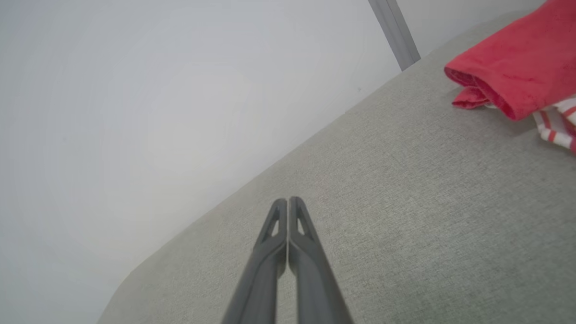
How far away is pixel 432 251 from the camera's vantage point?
175 mm

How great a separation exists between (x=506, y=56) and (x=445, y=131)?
0.257ft

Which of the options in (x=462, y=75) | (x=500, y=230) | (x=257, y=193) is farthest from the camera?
(x=257, y=193)

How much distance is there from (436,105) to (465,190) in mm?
130

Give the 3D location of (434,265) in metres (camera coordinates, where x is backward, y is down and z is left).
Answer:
(-0.169, 0.074, -0.105)

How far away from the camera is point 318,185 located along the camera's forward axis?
12.18 inches

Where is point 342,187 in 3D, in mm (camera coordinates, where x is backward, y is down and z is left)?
(-277, 30, -63)

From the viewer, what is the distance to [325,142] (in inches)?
14.93

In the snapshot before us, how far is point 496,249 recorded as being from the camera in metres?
0.152

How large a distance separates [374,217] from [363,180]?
0.051 m

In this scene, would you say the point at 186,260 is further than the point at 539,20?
Yes

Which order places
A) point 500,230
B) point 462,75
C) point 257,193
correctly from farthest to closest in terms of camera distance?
1. point 257,193
2. point 462,75
3. point 500,230

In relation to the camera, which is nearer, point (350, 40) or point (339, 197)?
point (339, 197)

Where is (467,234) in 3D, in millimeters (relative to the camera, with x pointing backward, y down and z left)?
(-168, 52, -128)

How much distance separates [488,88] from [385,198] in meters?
0.134

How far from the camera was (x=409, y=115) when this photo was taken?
0.294 meters

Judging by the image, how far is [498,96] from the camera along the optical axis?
20.0cm

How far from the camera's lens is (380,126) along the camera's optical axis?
12.31 inches

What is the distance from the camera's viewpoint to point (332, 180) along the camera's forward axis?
297mm

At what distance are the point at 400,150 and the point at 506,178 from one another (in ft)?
0.320

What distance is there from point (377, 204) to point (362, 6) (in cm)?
47.1

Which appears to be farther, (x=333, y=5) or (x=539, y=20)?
(x=333, y=5)

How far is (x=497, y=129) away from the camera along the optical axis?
0.206 meters
